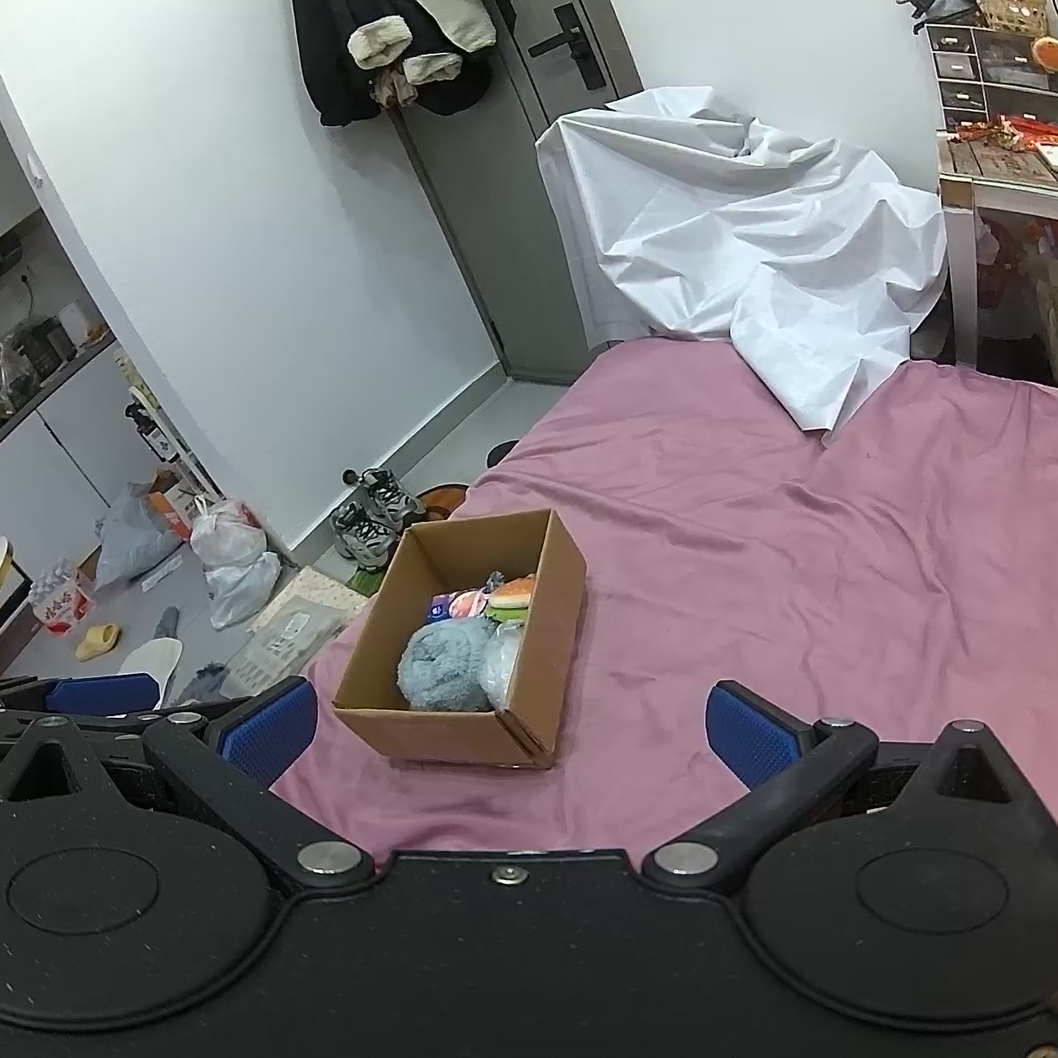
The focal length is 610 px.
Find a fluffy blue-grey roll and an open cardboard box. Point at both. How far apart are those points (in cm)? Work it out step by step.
Fluffy blue-grey roll: pixel (442, 666), depth ≈ 47.0 cm
Open cardboard box: pixel (558, 561), depth ≈ 49.7 cm
Offset across the image ≈ 12.5 cm
Depth offset = 49.7 - 47.0 = 2.7 cm
Total distance = sqrt(offset across the image^2 + depth offset^2) = sqrt(12.5^2 + 2.7^2) = 12.8 cm
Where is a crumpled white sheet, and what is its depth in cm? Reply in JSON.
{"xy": [754, 243], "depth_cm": 79.9}
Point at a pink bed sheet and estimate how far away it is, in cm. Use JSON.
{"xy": [859, 569], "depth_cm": 44.4}
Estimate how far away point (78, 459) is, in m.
2.026
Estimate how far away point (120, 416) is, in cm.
210.7
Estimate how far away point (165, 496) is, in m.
1.766
